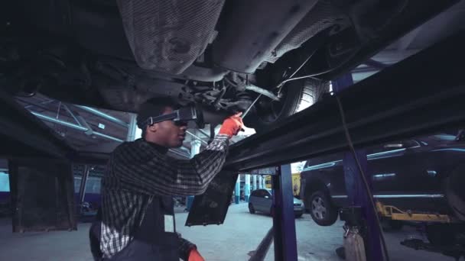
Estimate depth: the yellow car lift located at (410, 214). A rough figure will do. 4.74 m
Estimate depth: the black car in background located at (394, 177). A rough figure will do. 5.14 m
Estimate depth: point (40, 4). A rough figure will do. 2.28 m
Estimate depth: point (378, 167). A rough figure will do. 5.47 m
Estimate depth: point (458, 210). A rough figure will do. 4.17 m
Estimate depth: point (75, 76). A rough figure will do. 2.78 m
